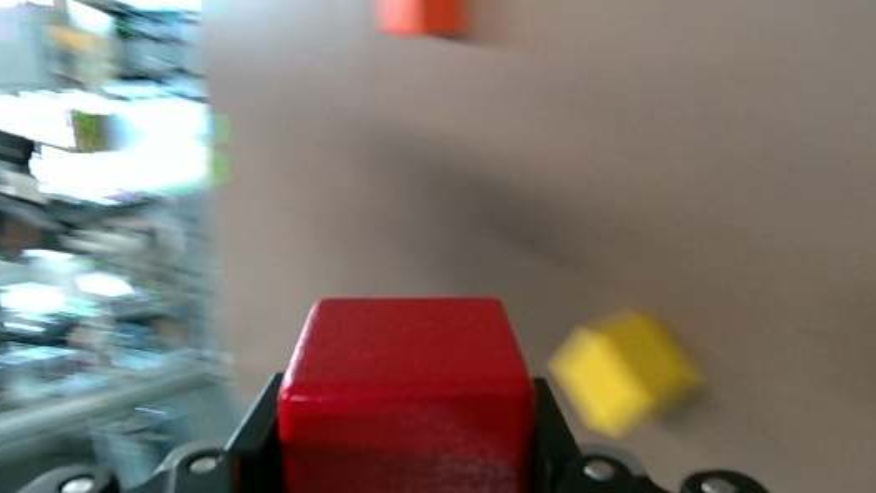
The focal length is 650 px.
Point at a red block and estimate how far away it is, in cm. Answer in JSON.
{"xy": [408, 407], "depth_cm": 12.5}
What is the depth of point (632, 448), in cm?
43.3
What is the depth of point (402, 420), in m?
0.125
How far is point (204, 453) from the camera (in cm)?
11.9
